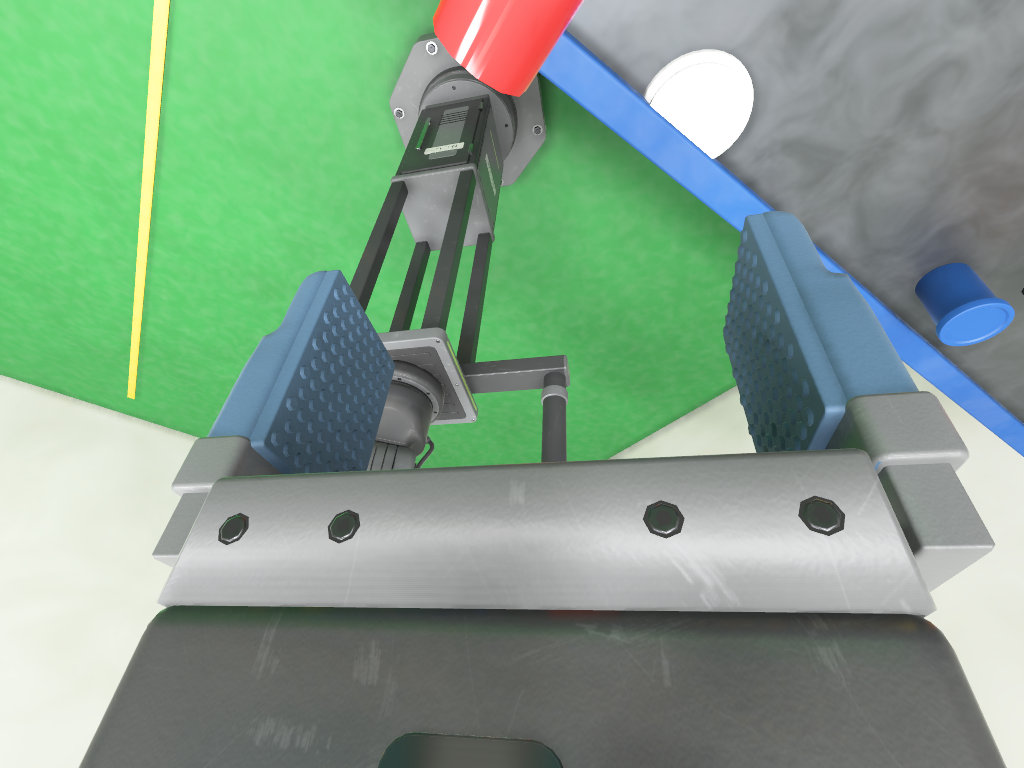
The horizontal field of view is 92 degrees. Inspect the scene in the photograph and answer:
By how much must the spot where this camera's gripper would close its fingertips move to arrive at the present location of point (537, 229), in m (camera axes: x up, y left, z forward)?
(0.458, -0.072, 1.402)

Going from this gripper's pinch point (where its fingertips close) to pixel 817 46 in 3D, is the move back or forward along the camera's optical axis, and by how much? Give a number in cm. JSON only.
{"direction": "forward", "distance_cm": 27.6}

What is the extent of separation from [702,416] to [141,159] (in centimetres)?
218.1

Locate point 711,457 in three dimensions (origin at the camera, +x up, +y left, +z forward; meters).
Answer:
(-0.010, -0.026, 0.065)

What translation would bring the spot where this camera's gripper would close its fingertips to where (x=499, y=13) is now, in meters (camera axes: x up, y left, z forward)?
(0.129, 0.012, 0.071)

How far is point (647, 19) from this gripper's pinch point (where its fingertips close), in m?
0.397

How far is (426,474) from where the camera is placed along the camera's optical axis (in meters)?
0.072

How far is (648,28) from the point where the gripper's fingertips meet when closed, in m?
0.398

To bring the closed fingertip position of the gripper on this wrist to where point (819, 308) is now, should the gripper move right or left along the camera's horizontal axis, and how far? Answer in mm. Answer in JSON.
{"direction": "right", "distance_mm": 46}

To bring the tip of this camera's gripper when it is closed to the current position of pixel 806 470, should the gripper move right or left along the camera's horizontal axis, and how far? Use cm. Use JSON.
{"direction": "right", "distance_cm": 2.9}

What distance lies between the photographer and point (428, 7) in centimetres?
110.5

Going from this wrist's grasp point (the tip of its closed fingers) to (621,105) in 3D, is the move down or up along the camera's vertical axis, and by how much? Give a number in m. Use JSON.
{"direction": "up", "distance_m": 0.223}

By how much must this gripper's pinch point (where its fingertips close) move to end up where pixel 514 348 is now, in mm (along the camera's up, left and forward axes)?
(120, -3, 1830)

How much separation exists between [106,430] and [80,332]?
63.5 cm

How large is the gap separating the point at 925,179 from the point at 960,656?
1.271m

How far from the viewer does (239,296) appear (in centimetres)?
183.2

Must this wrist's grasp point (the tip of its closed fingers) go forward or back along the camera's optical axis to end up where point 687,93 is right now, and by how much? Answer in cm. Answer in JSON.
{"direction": "forward", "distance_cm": 29.6}

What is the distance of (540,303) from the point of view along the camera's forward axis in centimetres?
176.7

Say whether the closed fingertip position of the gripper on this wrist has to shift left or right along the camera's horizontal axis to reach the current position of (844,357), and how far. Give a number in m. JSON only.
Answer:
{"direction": "right", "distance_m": 0.045}

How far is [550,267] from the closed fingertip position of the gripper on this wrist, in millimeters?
1560
